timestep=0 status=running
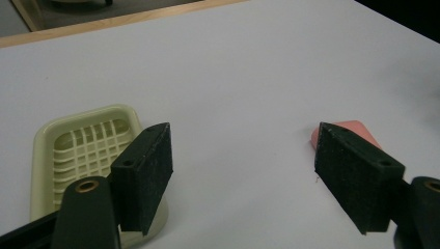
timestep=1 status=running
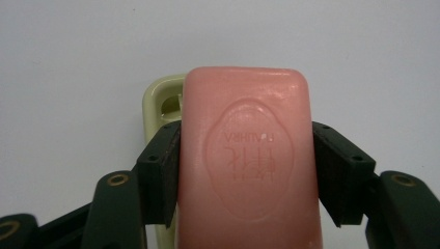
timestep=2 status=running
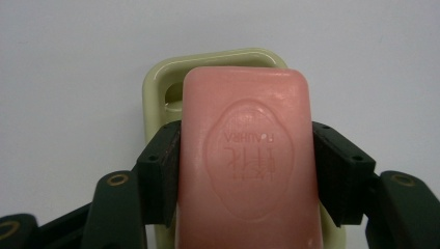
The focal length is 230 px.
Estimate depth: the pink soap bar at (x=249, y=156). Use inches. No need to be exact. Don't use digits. three inches
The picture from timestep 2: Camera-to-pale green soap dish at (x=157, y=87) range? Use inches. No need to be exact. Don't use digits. five inches
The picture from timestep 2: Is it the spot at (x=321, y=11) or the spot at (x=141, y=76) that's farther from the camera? the spot at (x=321, y=11)
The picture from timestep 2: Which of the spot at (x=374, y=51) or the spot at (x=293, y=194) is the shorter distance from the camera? the spot at (x=293, y=194)
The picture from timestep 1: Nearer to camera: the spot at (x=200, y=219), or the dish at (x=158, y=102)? the spot at (x=200, y=219)
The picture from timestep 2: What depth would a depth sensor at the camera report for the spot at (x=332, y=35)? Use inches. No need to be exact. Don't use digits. seven inches
